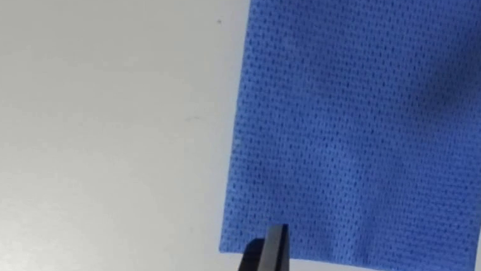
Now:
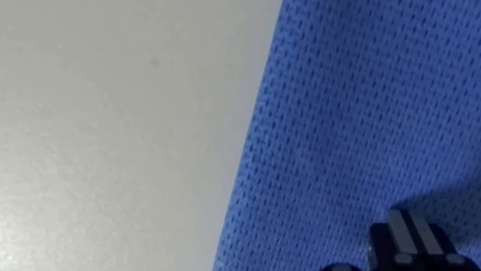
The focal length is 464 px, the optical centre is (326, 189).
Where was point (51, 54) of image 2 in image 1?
out of view
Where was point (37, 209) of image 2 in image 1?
out of view
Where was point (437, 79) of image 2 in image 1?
out of view
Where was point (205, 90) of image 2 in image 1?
out of view
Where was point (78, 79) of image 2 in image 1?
out of view
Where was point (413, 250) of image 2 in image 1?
on the gripper
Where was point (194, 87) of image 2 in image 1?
out of view
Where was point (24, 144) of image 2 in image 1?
out of view
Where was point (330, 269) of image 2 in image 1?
on the gripper
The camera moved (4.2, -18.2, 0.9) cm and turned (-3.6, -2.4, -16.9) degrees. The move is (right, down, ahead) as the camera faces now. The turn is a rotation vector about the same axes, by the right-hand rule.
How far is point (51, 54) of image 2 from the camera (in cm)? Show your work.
In image 1: out of view, so can't triangulate
Depth ≈ 16.8 cm
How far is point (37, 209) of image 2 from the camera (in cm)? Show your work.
In image 1: out of view, so can't triangulate
Depth ≈ 18.6 cm
